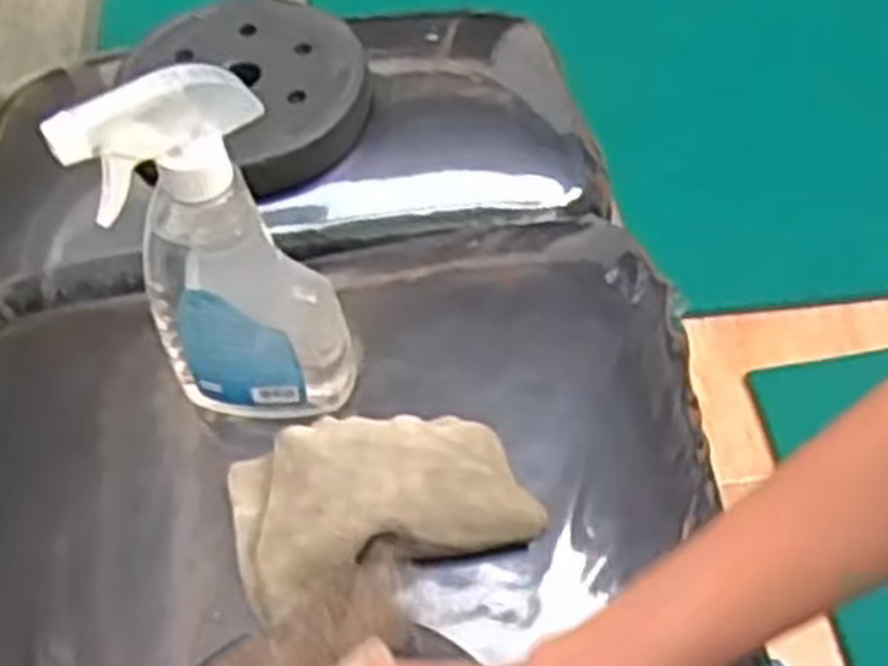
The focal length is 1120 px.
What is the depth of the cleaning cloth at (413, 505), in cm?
56.8
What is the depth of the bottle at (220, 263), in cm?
54.0
